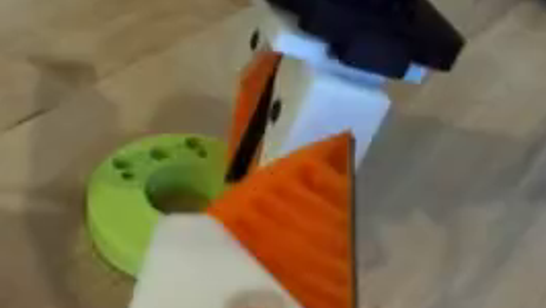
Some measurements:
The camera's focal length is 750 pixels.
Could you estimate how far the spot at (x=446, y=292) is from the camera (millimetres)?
approximately 366 millimetres
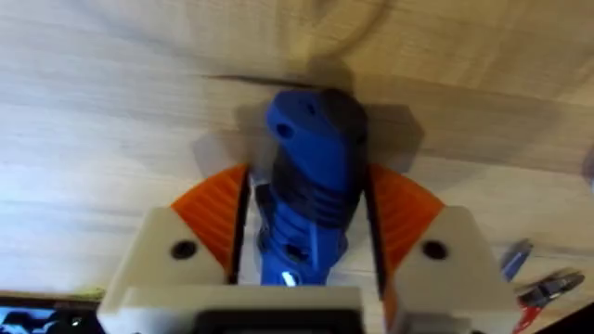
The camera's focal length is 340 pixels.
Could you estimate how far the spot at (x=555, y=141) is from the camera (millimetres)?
approximately 189 millimetres
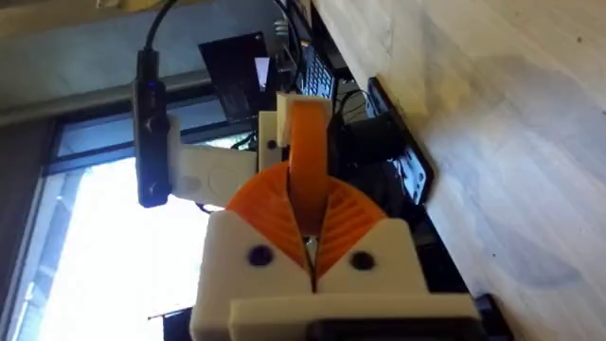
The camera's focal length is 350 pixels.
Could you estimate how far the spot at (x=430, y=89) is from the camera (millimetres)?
approximately 364 millimetres
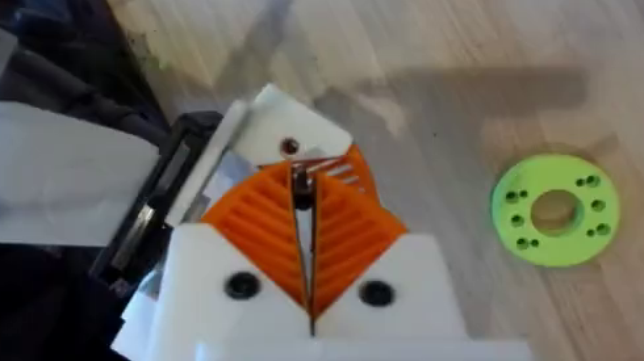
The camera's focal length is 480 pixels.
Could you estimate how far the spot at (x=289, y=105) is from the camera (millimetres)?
approximately 239 millimetres
